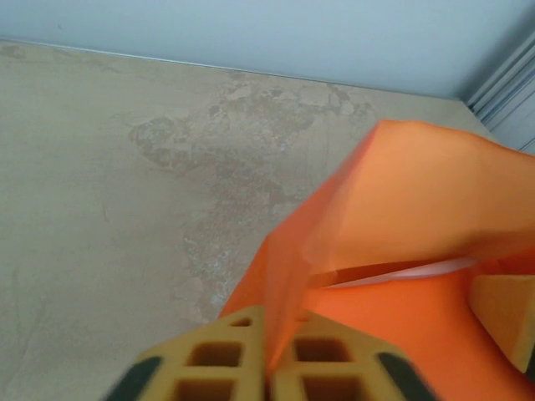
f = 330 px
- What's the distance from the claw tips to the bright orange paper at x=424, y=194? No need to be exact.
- 0.08 meters
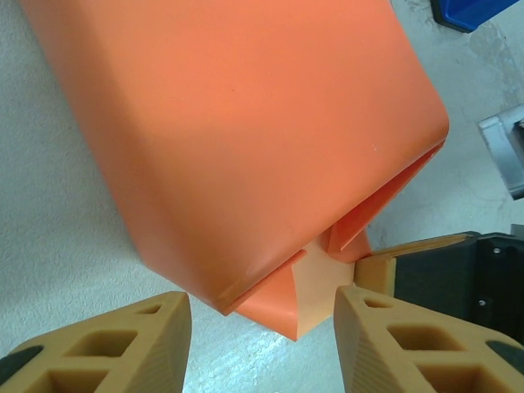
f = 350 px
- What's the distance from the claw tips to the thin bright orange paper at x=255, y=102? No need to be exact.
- 0.06 meters
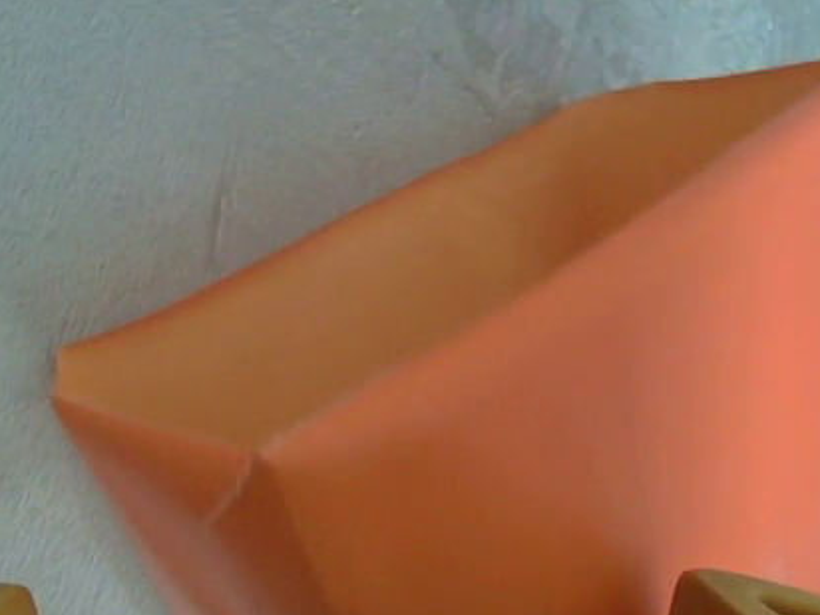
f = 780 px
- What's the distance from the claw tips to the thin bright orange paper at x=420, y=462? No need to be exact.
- 0.03 meters
